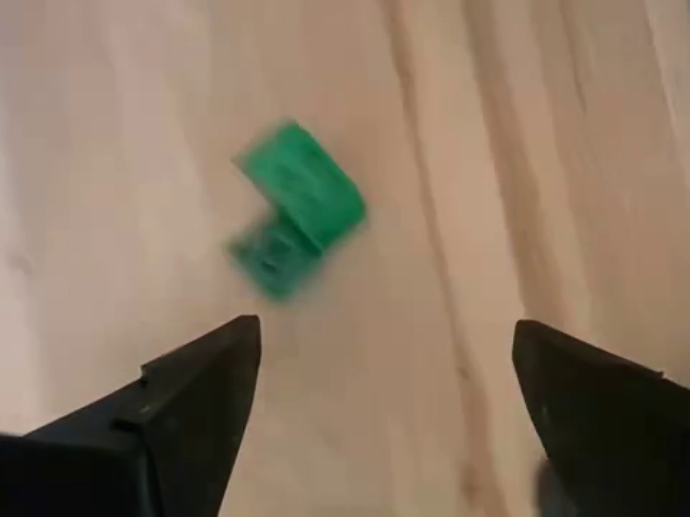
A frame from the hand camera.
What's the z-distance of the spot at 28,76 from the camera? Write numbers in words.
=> Twenty centimetres.
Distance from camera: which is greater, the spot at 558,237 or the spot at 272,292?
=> The spot at 558,237.
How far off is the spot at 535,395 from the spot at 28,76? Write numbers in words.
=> Twenty-four centimetres.
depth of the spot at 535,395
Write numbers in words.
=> Ten centimetres.
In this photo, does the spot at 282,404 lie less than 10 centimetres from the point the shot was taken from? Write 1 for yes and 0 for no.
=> 0
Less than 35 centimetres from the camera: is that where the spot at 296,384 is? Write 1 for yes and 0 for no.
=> 1
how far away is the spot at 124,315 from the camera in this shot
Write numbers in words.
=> Twenty centimetres.
